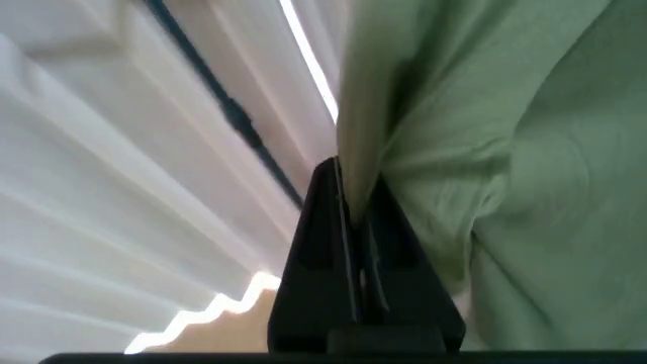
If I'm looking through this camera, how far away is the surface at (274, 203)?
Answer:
96.2 centimeters from the camera.
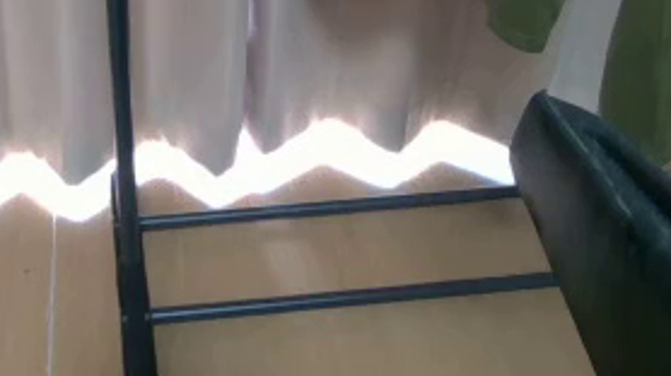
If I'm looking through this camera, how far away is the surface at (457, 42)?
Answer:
110.4 centimeters from the camera.
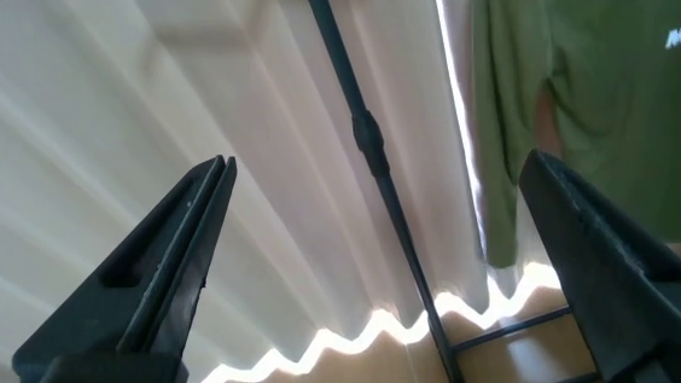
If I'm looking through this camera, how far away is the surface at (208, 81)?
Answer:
60.2 centimeters from the camera.
